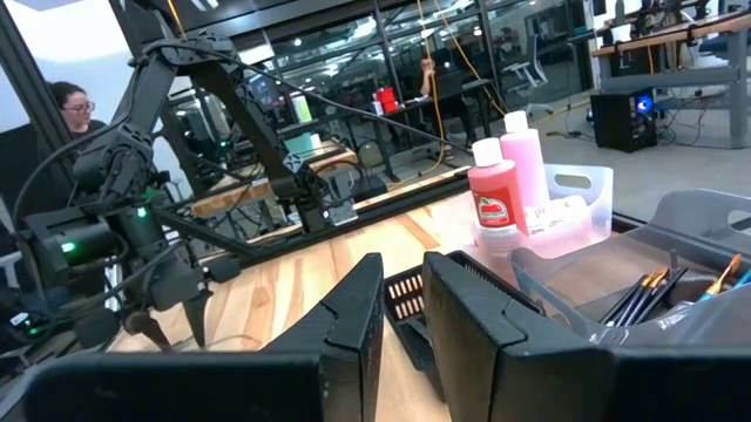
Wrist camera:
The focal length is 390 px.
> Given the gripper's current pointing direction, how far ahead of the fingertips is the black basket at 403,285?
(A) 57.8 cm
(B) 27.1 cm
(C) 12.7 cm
(B)
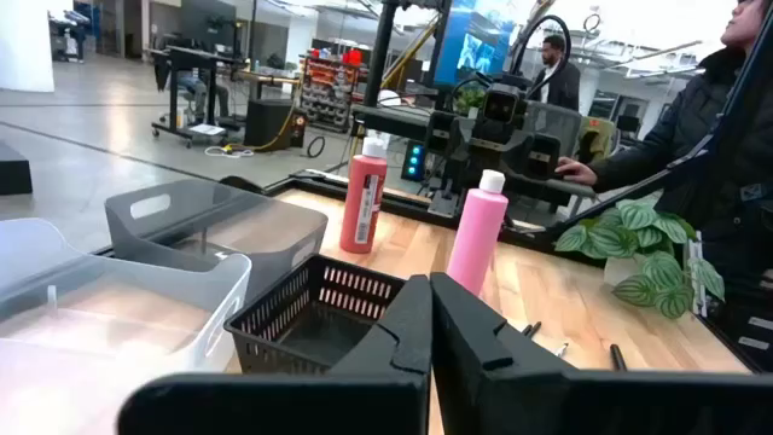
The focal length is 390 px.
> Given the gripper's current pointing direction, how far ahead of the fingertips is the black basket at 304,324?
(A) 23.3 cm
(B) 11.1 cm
(A)
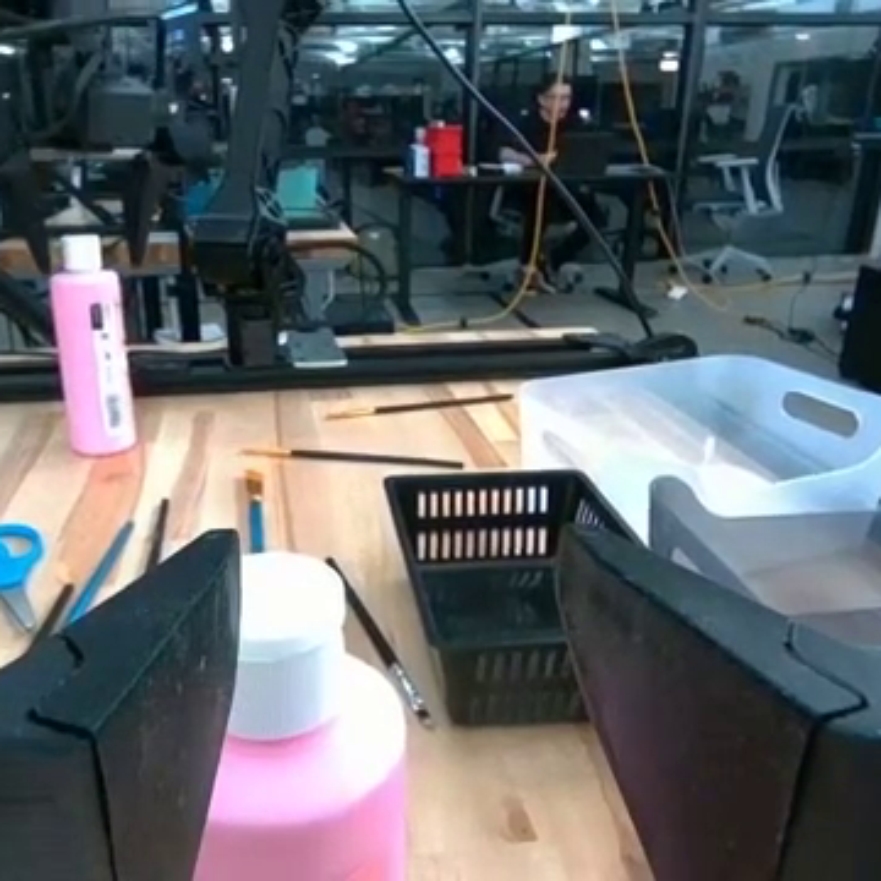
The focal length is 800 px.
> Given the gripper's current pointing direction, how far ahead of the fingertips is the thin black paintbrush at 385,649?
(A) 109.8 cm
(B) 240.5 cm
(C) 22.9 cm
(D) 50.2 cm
(C)
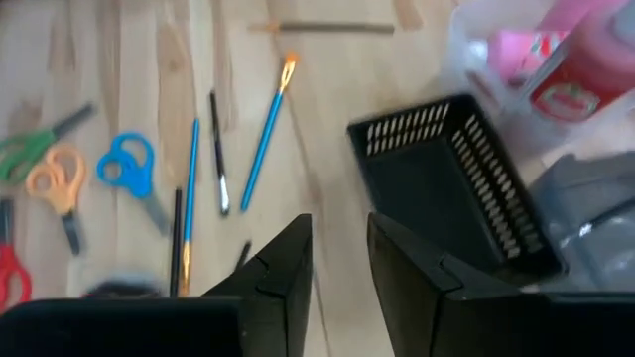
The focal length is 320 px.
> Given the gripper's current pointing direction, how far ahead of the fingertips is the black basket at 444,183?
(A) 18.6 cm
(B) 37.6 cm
(A)
